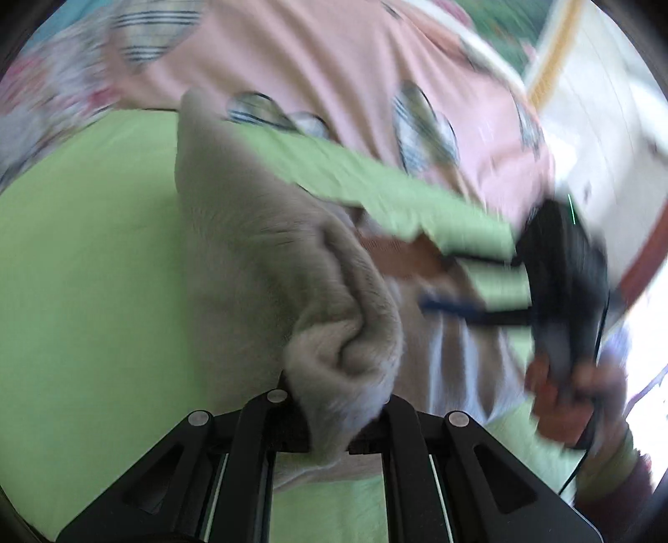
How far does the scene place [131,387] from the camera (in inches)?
4.56

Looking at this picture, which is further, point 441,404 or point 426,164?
point 426,164

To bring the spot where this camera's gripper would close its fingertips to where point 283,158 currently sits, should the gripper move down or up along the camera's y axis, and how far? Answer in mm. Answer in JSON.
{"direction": "up", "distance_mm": 227}

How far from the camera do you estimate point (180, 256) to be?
0.195m

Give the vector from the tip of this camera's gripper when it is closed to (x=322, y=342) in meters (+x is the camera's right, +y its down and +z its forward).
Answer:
(-0.002, -0.013, -0.044)

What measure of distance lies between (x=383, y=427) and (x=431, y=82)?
59.3 cm

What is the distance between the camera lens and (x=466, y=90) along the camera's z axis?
416 millimetres

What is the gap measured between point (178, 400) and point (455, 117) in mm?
674

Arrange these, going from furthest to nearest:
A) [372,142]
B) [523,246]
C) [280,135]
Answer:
[372,142] → [280,135] → [523,246]

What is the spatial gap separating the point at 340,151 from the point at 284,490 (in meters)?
0.501

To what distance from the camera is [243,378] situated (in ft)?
0.425

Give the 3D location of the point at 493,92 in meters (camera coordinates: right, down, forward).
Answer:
(0.430, -0.486, 0.432)

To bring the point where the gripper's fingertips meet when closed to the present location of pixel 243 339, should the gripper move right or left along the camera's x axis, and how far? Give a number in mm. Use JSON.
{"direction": "left", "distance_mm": 49}

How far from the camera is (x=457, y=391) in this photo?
0.633 ft

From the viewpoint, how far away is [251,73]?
330 mm

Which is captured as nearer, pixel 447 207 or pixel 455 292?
pixel 455 292

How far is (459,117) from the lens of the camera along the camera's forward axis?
455mm

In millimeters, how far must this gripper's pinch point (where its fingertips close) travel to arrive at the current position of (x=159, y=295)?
135

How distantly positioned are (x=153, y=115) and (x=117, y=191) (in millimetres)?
228

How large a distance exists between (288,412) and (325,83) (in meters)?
0.495

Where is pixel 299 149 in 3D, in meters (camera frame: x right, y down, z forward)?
(-0.052, -0.226, 0.405)

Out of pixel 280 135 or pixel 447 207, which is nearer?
pixel 280 135

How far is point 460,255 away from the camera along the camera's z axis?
5.24 inches

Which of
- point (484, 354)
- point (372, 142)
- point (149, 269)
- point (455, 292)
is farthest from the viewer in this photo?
point (372, 142)

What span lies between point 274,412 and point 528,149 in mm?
921

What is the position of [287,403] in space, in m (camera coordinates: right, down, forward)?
(-0.014, 0.043, 0.081)

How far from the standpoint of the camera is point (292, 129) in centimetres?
42.7
